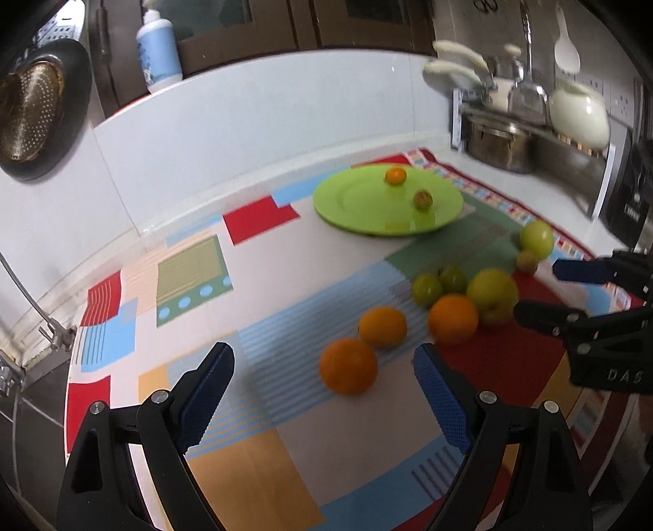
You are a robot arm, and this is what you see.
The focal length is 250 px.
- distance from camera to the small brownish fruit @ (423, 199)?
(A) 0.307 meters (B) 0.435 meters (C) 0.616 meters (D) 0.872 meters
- A
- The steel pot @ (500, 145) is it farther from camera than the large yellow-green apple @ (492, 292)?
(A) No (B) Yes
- B
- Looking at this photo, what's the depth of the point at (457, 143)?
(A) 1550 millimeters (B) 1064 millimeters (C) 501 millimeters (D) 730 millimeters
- C
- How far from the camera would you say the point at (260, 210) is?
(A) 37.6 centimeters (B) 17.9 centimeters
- A
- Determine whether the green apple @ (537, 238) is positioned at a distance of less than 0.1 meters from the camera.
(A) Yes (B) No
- B
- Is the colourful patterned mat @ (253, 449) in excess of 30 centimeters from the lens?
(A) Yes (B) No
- B
